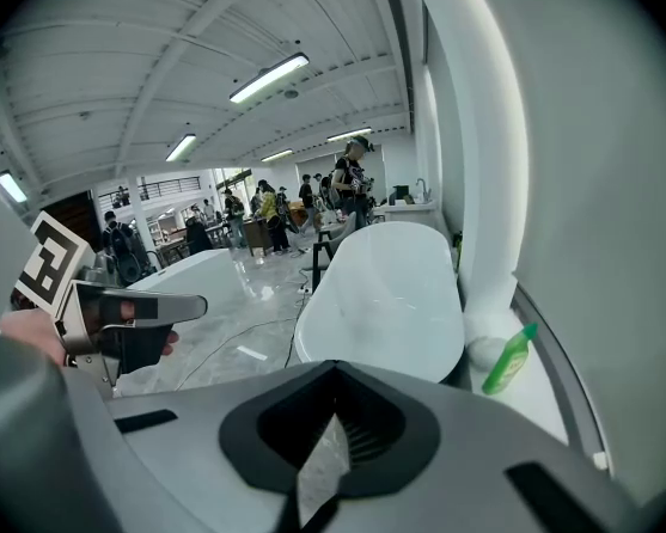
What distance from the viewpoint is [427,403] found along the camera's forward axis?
0.054 meters

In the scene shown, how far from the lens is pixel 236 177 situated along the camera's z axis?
4306 mm

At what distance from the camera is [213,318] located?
1690 mm

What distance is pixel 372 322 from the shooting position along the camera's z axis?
1.139 m

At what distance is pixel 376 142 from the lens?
14.192 ft

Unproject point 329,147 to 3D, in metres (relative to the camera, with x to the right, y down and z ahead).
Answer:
(-0.098, -3.163, 4.342)

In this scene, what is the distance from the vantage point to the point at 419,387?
0.066m

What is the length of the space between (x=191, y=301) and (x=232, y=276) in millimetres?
2255

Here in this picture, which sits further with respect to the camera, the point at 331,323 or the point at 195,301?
the point at 331,323

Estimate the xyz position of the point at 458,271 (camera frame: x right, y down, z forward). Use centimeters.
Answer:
(60.8, 2.1, 77.1)

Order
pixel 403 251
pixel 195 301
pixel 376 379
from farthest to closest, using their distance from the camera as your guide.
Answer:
1. pixel 403 251
2. pixel 195 301
3. pixel 376 379

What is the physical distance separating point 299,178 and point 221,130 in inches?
89.86

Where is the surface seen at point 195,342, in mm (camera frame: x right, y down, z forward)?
(-1268, 685, 1345)

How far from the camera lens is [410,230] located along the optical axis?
4.073 ft

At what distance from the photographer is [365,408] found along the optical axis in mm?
70

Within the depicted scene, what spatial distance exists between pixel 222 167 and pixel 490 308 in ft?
18.661

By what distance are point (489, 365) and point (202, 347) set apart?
73.42 inches

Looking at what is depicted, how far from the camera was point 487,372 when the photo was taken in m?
0.354

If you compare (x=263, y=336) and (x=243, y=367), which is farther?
(x=263, y=336)

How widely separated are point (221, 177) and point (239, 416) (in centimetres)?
570.2

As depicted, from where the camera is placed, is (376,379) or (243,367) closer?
(376,379)

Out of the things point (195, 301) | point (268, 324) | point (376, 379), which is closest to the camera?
point (376, 379)

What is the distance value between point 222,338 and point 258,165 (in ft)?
15.937
